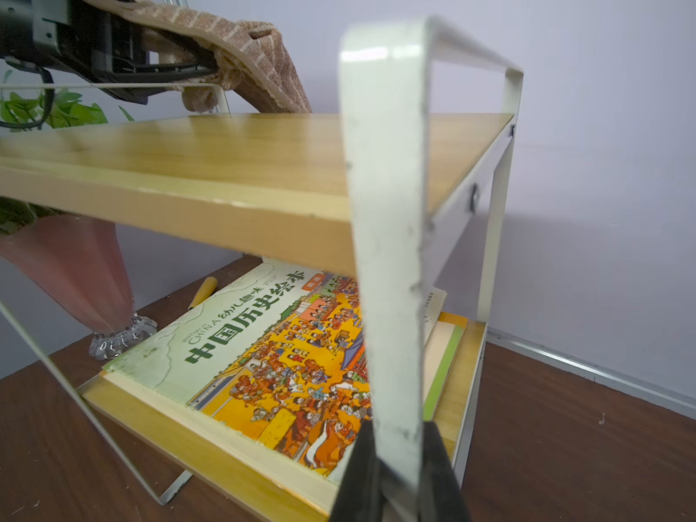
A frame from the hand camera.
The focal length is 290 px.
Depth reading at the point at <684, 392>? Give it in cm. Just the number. 34.0
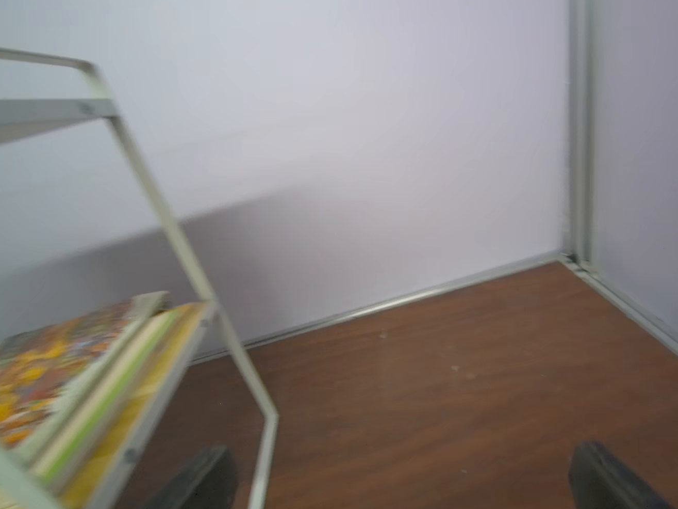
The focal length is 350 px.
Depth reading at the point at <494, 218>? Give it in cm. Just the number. 53.5
